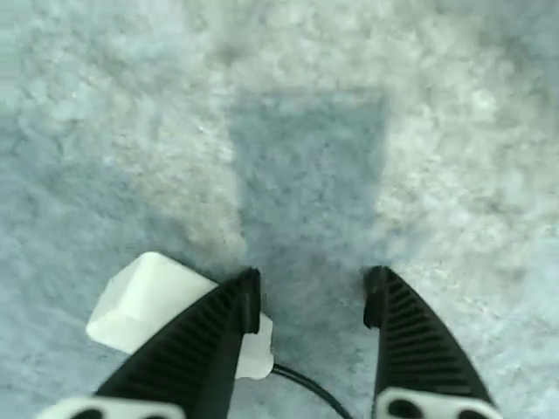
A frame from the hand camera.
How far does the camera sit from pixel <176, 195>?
4.3 in
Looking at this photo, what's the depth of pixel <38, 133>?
4.0 in
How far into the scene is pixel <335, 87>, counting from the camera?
3.5 in
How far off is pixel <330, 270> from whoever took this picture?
4.7 in
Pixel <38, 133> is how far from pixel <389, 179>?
3.6 in
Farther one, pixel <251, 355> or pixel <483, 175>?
pixel <251, 355>
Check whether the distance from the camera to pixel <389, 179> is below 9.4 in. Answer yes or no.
yes
